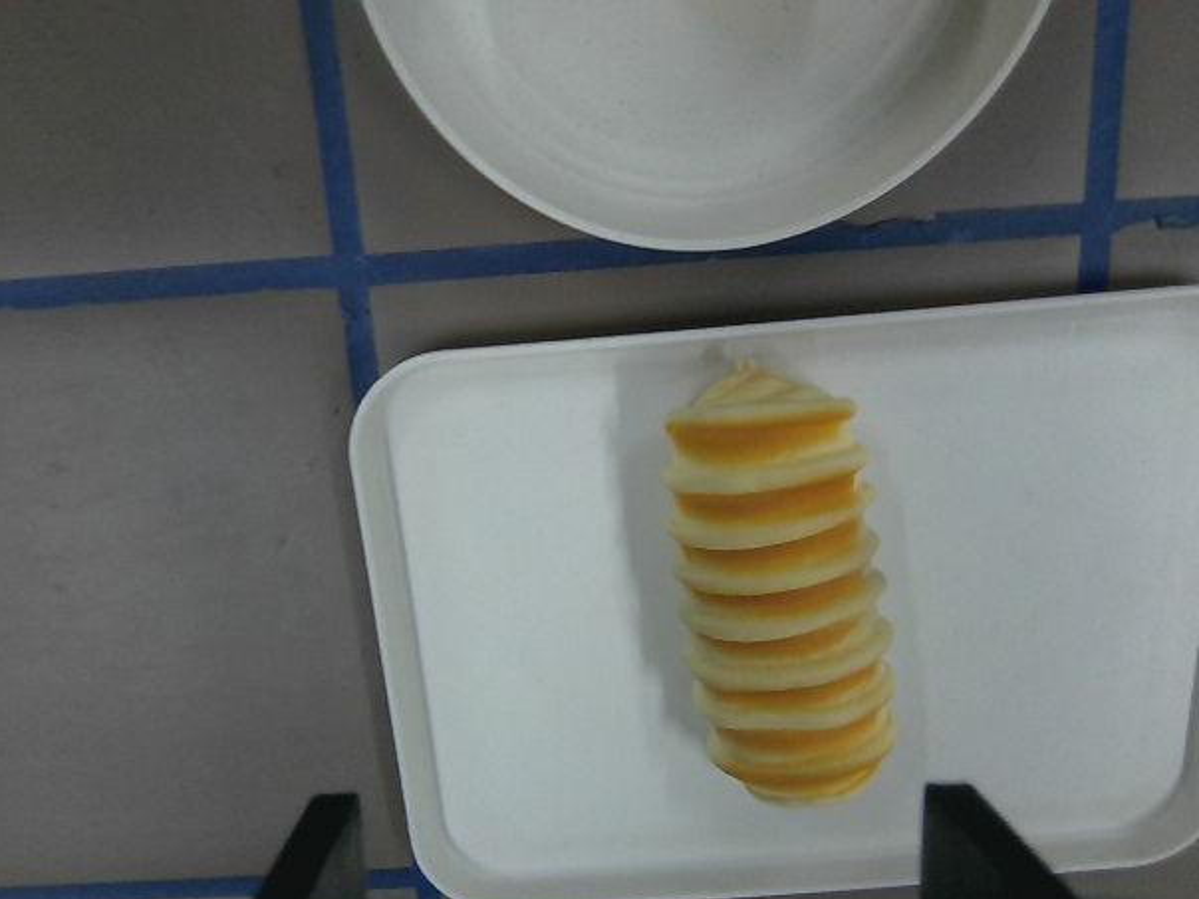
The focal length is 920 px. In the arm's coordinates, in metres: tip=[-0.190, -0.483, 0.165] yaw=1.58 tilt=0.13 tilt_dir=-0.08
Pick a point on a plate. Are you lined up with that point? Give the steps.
Plate: pixel (1025, 427)
Where the gripper would land: (607, 526)
Offset right in the picture ≈ 0.140 m
Offset up in the picture ≈ 0.034 m
Picture right, in the arm's axes = (cos(yaw), sin(yaw)) = (cos(1.58), sin(1.58)) = (-0.009, 1.000)
Picture up, in the arm's axes = (-sin(yaw), cos(yaw)) = (-1.000, -0.009)
Move = offset right · picture right + offset up · picture up = 0.140 · (-0.009, 1.000) + 0.034 · (-1.000, -0.009) = (-0.035, 0.140) m
Goal = tip + move = (-0.190, -0.483) + (-0.035, 0.140) = (-0.225, -0.343) m
Distance to move = √((-0.035)² + 0.140²) = 0.144 m
Lined up (within 0.02 m)? 0.144 ≥ 0.02, so no
